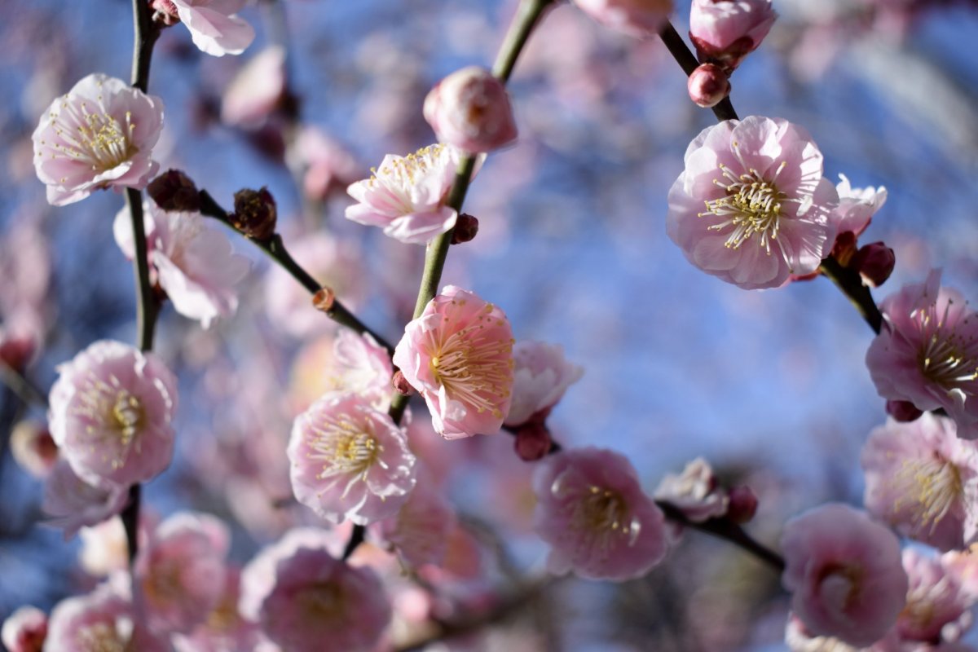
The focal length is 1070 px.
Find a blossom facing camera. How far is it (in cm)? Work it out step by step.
Position in the image: (752, 204)
Edge pixels: (738, 121), (768, 285)
Span in pixels = √((768 − 738)² + (285 − 121)²) = 167 px
Actual span ≈ 2.8 cm
Depth = focal length × actual span / span in pixels = 1070 × 2.8 / 167 = 17.9 cm
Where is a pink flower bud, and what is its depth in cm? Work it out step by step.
Position in the image: (470, 111)
Edge pixels: (431, 89), (515, 137)
Span in pixels = √((515 − 431)² + (137 − 89)²) = 97 px
Actual span ≈ 1.4 cm
Depth = focal length × actual span / span in pixels = 1070 × 1.4 / 97 = 15.4 cm
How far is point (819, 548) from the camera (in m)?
0.216
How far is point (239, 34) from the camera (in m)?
0.191
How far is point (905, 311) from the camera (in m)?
0.188
